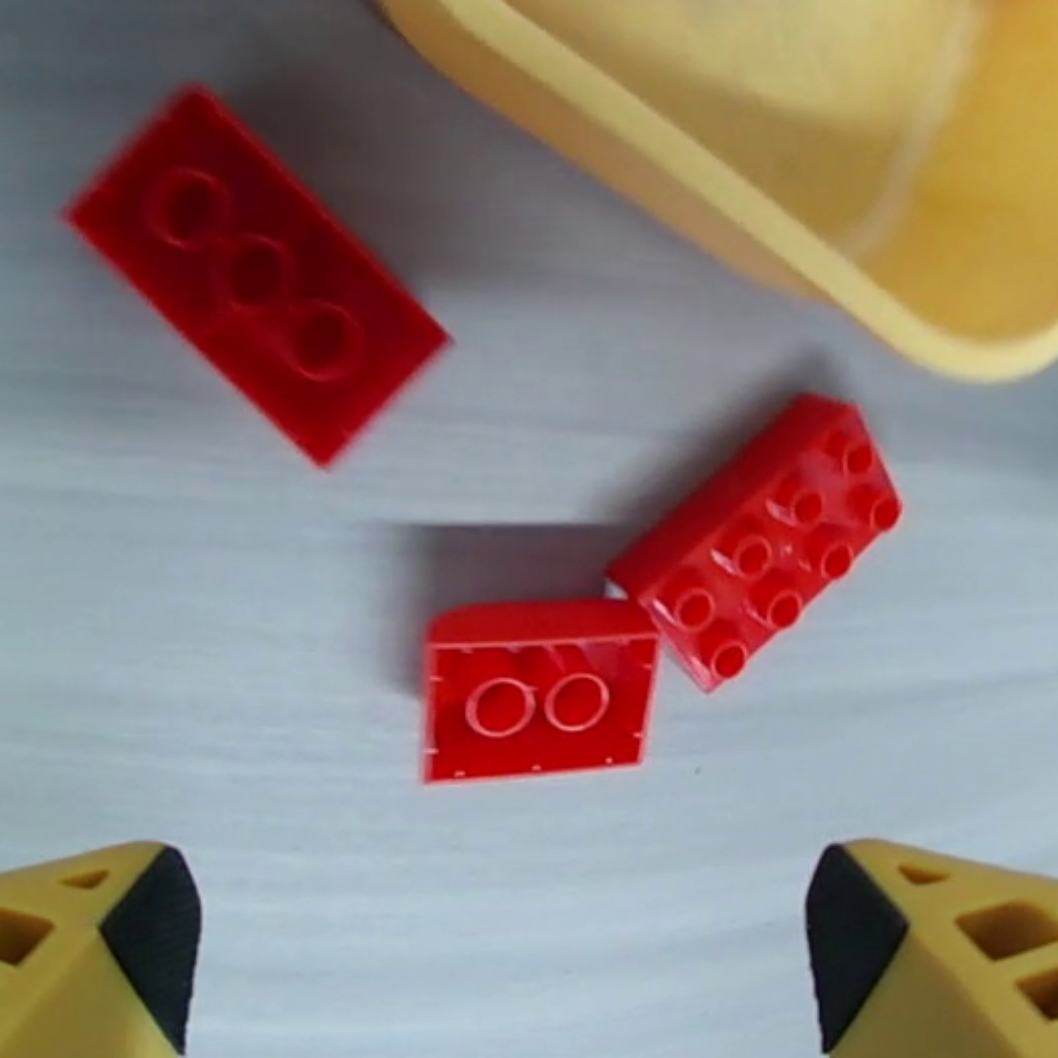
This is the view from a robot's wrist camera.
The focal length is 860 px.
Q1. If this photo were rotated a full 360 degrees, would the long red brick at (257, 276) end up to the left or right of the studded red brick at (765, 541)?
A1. left

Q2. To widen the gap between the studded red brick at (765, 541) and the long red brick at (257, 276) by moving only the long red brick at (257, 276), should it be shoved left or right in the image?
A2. left

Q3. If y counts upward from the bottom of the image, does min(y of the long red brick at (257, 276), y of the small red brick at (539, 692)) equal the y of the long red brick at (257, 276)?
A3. no

